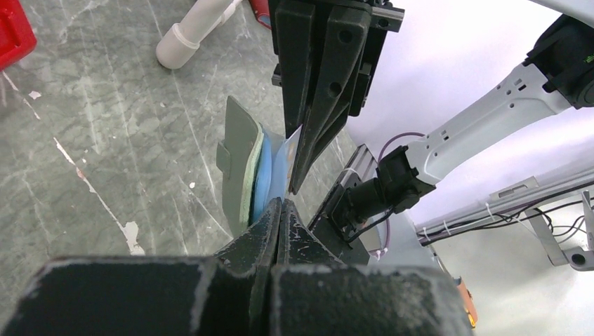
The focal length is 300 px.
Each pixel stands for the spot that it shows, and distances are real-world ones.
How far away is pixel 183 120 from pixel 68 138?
0.397ft

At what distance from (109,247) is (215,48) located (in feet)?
1.11

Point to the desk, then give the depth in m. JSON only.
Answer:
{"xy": [105, 125], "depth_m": 0.262}

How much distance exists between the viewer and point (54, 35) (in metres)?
0.26

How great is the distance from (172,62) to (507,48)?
0.66 meters

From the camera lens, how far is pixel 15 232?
18.4cm

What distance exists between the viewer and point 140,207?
0.25 m

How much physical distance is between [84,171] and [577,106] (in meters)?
0.50

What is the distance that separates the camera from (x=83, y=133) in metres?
0.24

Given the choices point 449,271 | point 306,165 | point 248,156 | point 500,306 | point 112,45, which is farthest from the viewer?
point 500,306

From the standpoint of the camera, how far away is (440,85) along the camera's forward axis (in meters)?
0.70

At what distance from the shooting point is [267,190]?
0.549ft

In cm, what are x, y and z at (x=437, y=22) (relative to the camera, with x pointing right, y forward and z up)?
(30.6, 65.4, 31.7)

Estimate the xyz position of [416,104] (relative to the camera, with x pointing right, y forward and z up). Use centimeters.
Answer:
(28.8, 73.3, 15.3)

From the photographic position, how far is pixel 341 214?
510 millimetres

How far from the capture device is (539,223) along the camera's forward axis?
0.72 meters

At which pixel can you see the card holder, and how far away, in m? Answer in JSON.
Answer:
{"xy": [241, 164], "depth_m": 0.166}

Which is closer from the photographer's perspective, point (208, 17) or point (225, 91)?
point (208, 17)

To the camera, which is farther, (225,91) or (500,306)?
(500,306)
